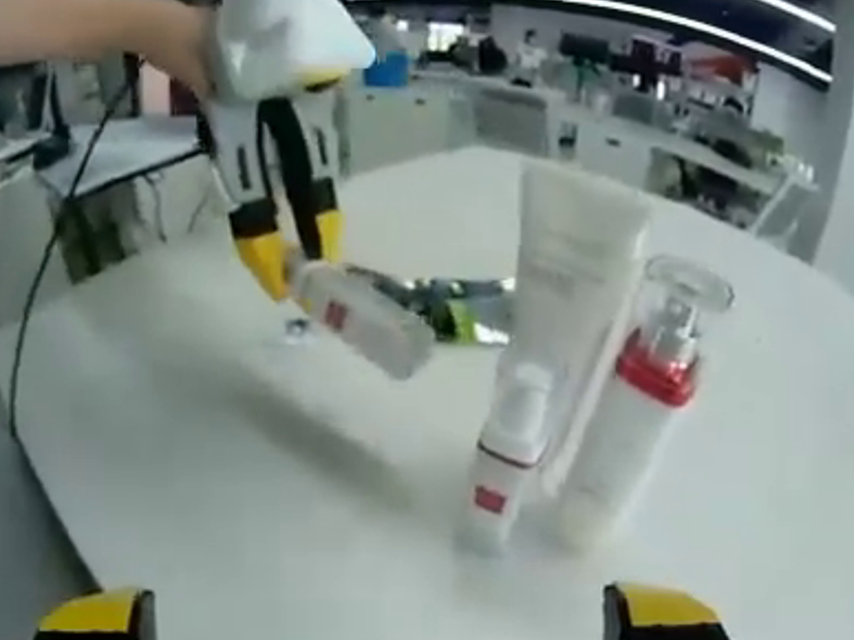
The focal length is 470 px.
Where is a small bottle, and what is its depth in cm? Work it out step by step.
Location: (510, 446)
Edge pixels: (478, 447), (534, 468)
Apparent size = √((534 - 478)² + (468 - 447)²) = 60 px
Real size ≈ 2.6 cm
Distance = focal length × real size / apparent size = 470 × 2.6 / 60 = 20.4 cm
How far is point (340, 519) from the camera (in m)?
0.265
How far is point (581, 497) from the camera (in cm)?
22.2
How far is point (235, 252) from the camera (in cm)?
55.2
